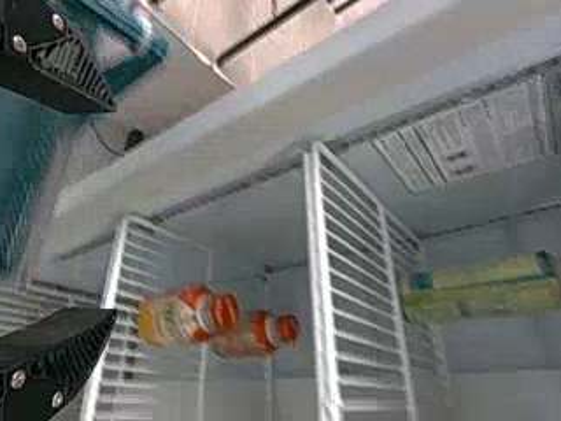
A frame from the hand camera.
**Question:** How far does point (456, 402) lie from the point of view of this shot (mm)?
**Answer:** 509 mm.

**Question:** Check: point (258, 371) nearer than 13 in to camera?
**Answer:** No.

